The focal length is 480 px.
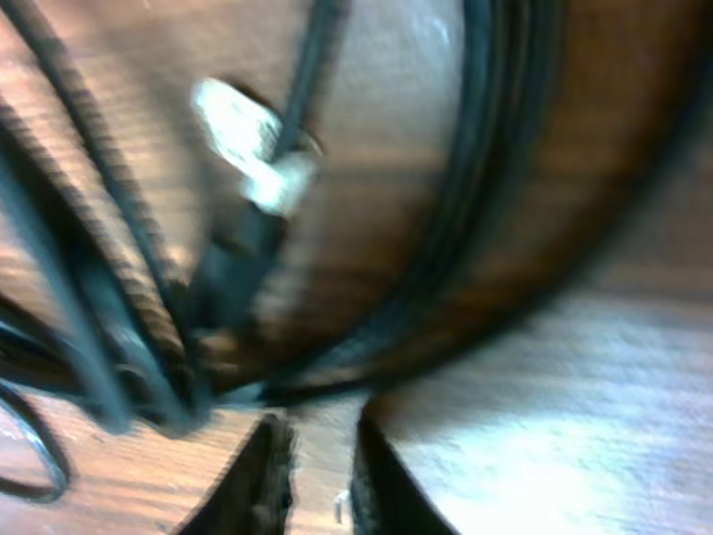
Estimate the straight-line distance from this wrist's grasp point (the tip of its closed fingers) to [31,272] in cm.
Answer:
7.3

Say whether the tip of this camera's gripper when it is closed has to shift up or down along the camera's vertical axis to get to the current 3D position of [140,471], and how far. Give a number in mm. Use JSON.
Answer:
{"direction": "down", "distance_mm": 28}

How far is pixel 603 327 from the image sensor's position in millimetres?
68

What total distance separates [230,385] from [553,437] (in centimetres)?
6.0

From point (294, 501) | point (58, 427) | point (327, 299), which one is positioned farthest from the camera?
point (58, 427)

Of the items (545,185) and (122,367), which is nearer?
(545,185)

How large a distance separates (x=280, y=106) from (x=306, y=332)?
0.040 meters

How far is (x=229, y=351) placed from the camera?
0.309ft

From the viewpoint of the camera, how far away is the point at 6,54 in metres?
0.071

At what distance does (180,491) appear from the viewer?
142mm

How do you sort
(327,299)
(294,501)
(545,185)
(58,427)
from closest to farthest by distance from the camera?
(545,185), (327,299), (294,501), (58,427)

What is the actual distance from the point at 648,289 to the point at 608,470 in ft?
0.125

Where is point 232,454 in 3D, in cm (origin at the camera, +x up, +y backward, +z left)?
(-4.7, -11.9, 3.1)

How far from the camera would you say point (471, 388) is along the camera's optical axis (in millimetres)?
82

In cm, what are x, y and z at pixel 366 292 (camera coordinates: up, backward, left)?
(-0.4, -7.7, -0.1)

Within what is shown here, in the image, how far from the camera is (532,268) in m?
0.066

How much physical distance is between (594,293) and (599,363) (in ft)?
0.041

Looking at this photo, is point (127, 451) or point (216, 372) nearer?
point (216, 372)

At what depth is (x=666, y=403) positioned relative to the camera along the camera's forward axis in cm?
7.2

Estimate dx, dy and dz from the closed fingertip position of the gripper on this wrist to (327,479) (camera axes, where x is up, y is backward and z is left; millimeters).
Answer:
(-15, -18, 1)

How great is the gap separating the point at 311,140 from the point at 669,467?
0.076m

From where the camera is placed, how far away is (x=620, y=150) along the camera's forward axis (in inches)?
2.15

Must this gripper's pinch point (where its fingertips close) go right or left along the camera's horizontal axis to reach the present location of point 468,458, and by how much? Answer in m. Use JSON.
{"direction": "right", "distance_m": 0.027}

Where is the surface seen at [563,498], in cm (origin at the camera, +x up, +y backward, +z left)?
(-4.3, -9.1, -3.8)

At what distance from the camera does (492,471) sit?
0.093 meters

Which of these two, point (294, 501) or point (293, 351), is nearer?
point (293, 351)

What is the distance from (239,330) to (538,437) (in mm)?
56
